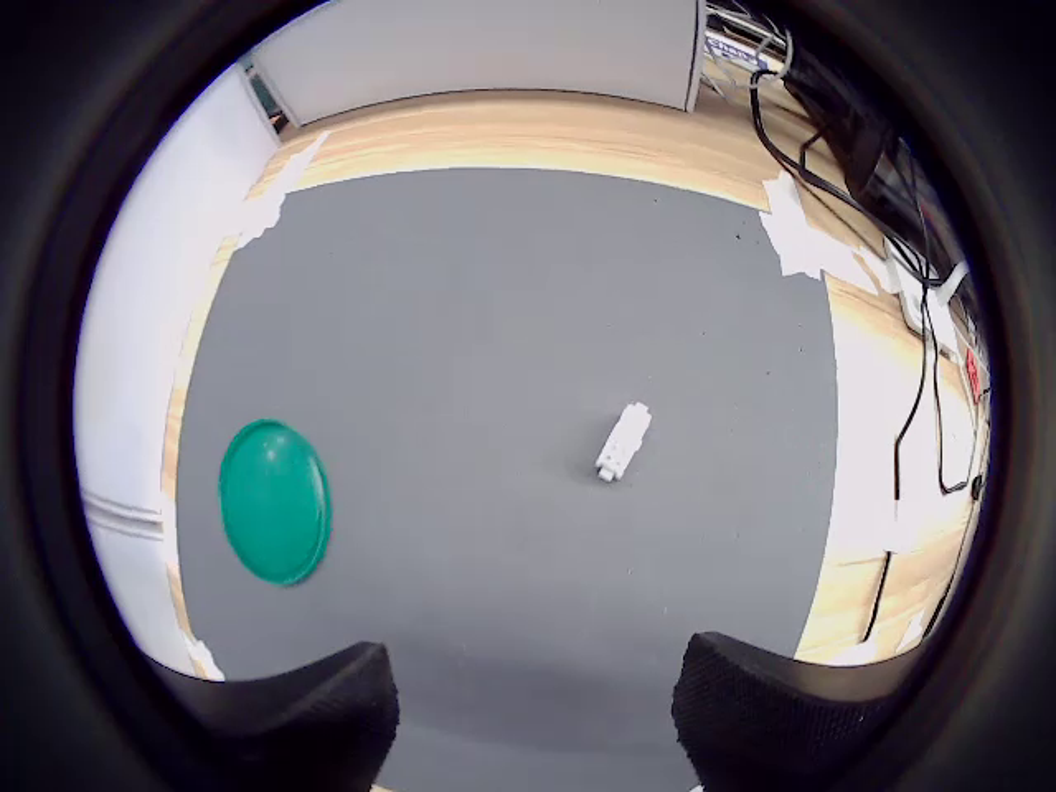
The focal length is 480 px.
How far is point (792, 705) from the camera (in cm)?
3.7
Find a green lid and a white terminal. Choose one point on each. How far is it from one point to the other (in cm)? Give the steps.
Green lid: at (276, 502), depth ≈ 19.7 cm
White terminal: at (622, 443), depth ≈ 16.7 cm
Difference across the image ≈ 16.6 cm
Depth difference = 19.7 − 16.7 = 3.0 cm
Distance = √(difference across the image² + depth difference²) = √(16.6² + 3.0²) = 16.9 cm
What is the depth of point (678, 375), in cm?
19.5
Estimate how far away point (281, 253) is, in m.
0.237
